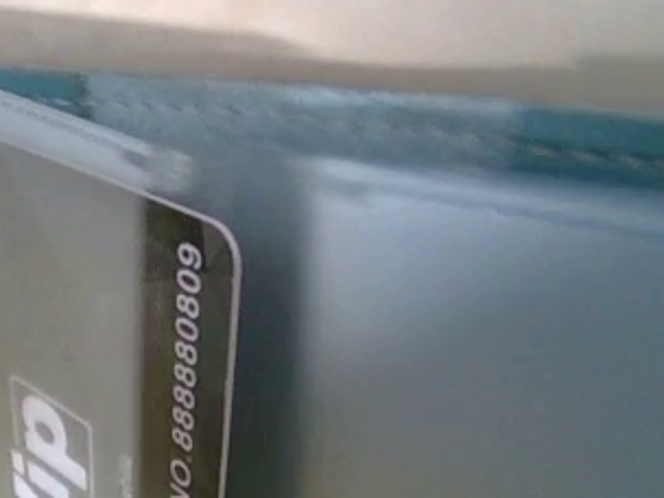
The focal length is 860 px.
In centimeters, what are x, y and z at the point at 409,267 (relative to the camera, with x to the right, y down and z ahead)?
(0.6, 0.2, 7.3)

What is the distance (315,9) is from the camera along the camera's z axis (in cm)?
7.6

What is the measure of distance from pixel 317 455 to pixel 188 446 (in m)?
0.013

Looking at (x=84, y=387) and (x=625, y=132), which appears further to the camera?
(x=84, y=387)

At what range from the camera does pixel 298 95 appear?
78 mm

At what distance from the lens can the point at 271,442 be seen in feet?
0.275

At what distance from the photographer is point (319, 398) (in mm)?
80

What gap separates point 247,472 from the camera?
3.39 inches

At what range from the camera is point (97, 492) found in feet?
0.304

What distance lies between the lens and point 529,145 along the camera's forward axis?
6.9 cm

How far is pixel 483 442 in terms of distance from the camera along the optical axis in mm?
73

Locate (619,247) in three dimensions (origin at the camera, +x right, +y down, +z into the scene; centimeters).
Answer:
(2.0, 0.0, 6.5)

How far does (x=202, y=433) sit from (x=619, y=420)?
0.121ft

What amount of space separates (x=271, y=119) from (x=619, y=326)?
34 mm

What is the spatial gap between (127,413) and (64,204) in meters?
0.023

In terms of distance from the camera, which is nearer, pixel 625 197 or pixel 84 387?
pixel 625 197

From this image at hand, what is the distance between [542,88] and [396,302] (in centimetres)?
2.0

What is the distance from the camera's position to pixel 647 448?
0.219ft

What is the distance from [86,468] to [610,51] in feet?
0.218

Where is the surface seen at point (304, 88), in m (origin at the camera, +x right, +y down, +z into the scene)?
(-0.003, -0.014, 0.078)
